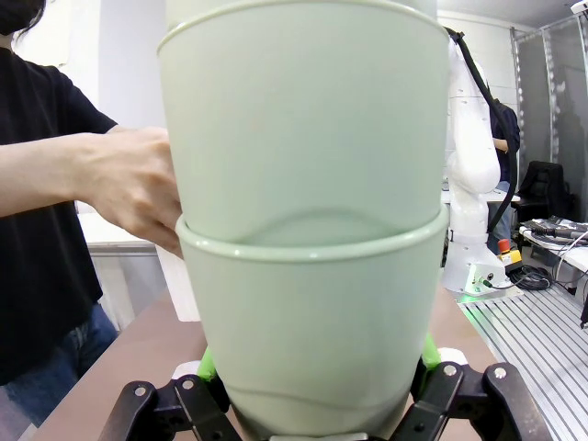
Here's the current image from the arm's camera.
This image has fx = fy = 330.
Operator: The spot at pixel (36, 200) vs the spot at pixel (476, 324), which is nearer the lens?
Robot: the spot at pixel (36, 200)
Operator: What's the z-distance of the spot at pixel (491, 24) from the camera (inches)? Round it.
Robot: 123 in
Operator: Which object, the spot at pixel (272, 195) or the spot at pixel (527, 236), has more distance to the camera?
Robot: the spot at pixel (527, 236)
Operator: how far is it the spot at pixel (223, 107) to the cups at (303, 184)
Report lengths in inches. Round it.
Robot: 1 in
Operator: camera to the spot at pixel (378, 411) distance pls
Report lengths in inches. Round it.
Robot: 4 in
